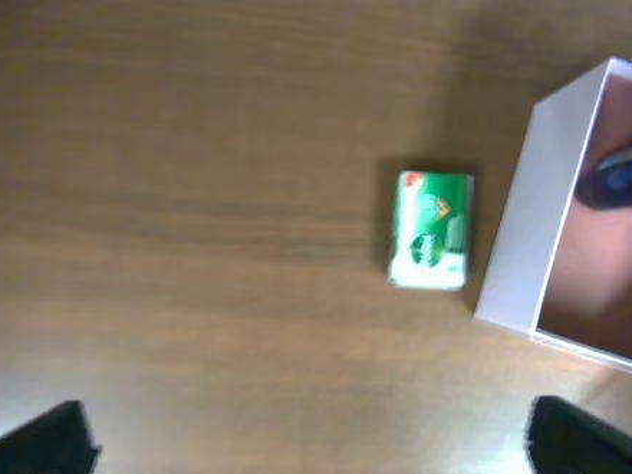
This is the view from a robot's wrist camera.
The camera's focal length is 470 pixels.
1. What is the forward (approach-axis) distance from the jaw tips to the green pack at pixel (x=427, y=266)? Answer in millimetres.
approx. 253 mm
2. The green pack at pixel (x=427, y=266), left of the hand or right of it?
right
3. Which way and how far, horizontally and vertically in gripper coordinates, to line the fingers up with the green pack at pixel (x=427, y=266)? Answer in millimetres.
85 mm to the right and 92 mm down
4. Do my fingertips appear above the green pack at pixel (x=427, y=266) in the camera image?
no
